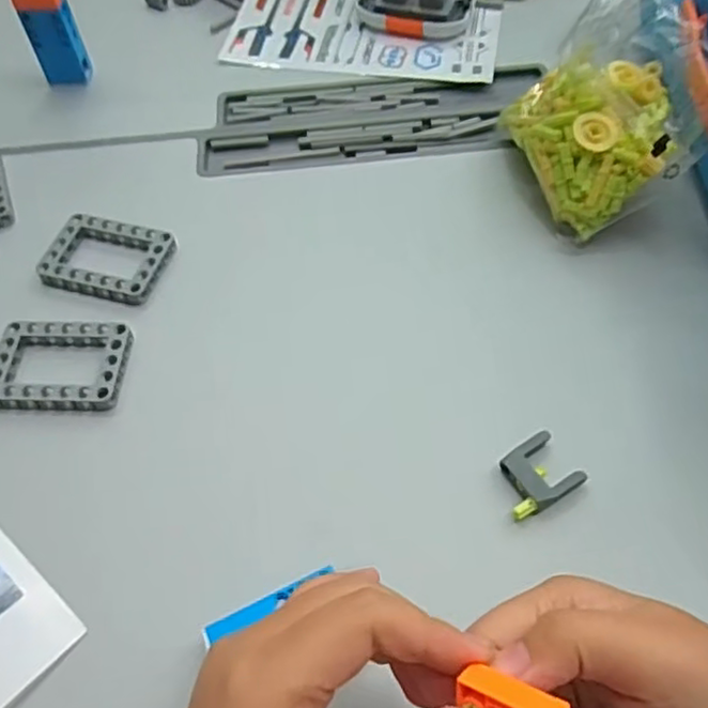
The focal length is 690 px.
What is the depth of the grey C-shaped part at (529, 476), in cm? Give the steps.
Edges: (522, 442), (565, 496)
Real size ≈ 3.3 cm
Size in the image = √((565 − 522)² + (496 − 442)²) = 69 px
Distance = focal length × real size / size in the image = 690 × 3.3 / 69 = 33.0 cm
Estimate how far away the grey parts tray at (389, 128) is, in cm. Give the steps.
Edges: (200, 137), (506, 106)
Real size ≈ 21.8 cm
Size in the image = √((506 − 200)² + (137 − 106)²) = 308 px
Distance = focal length × real size / size in the image = 690 × 21.8 / 308 = 48.8 cm
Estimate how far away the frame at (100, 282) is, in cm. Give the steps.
Edges: (49, 246), (161, 271)
Real size ≈ 6.9 cm
Size in the image = √((161 − 49)² + (271 − 246)²) = 115 px
Distance = focal length × real size / size in the image = 690 × 6.9 / 115 = 41.4 cm
